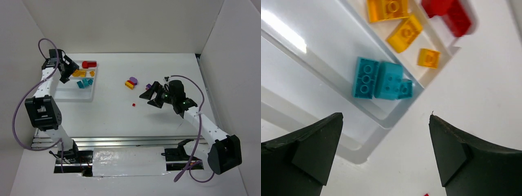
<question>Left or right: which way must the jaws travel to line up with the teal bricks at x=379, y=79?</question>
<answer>left</answer>
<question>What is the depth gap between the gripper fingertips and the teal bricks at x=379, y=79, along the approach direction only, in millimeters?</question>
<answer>107 mm</answer>
